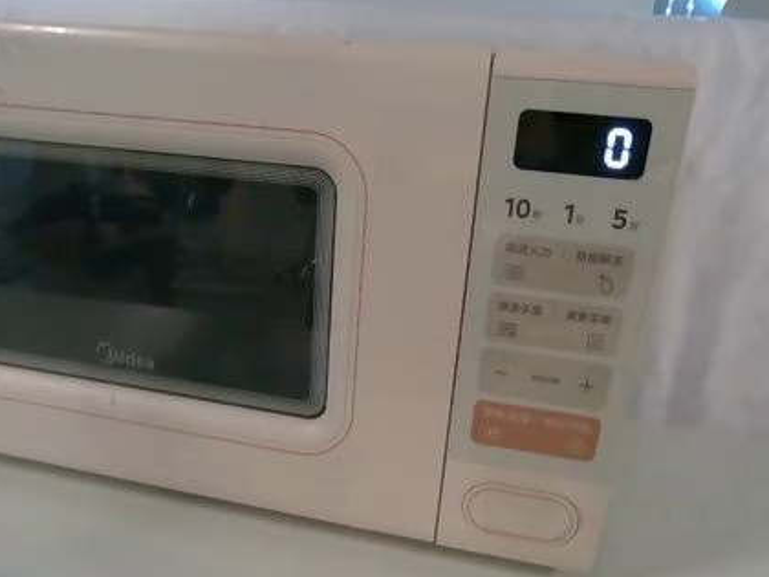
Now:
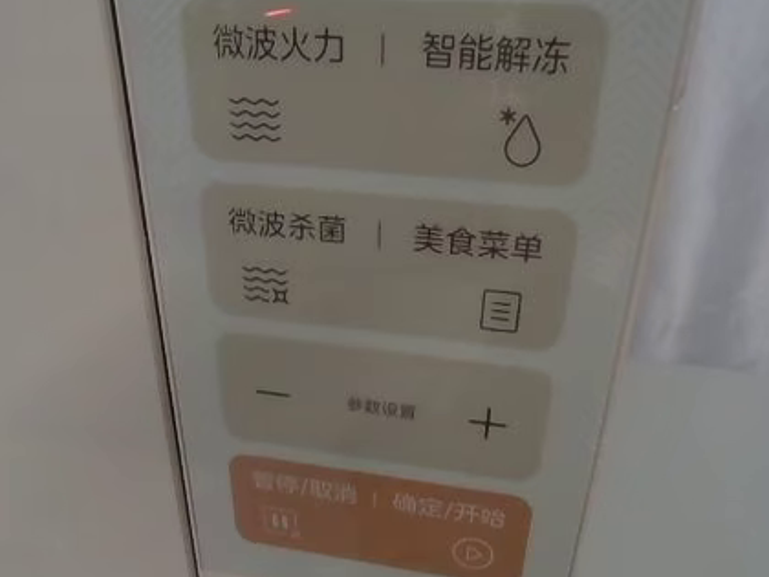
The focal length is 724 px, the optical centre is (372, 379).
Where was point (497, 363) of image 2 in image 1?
[591, 361]
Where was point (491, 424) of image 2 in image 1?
[587, 386]
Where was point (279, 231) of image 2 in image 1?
[516, 310]
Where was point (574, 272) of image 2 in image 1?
[621, 328]
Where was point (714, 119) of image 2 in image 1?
[684, 270]
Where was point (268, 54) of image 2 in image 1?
[524, 252]
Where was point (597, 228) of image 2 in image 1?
[629, 313]
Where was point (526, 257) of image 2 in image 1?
[605, 322]
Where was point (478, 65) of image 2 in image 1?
[593, 261]
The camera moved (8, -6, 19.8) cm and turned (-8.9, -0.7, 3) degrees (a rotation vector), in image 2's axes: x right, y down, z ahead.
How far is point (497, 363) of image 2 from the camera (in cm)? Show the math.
Match in image 1: (591, 361)
Lens distortion: small
Corrected for the turn = (591, 361) rotated by (8.9, 0.7, -3) degrees = (600, 235)
Shift in y = 235 - 363 = -128 px
Pixels from centre = 235 - 379 = -144 px
Depth = (focal length × move down - pixels from centre × move ahead) / shift = (724 × (-6) - (-144) × 19.8) / (-128) = (-4344 - (-2851.2)) / (-128) = -1492.8 / (-128) = 11.7 cm
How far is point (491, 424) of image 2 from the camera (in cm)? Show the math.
Match in image 1: (587, 386)
Lens distortion: small
Corrected for the turn = (587, 386) rotated by (8.9, 0.7, -3) degrees = (596, 261)
Shift in y = 261 - 424 = -163 px
Pixels from centre = 261 - 379 = -118 px
Depth = (focal length × move down - pixels from centre × move ahead) / shift = (724 × (-6) - (-118) × 19.8) / (-163) = (-4344 - (-2336.4)) / (-163) = -2007.6 / (-163) = 12.3 cm
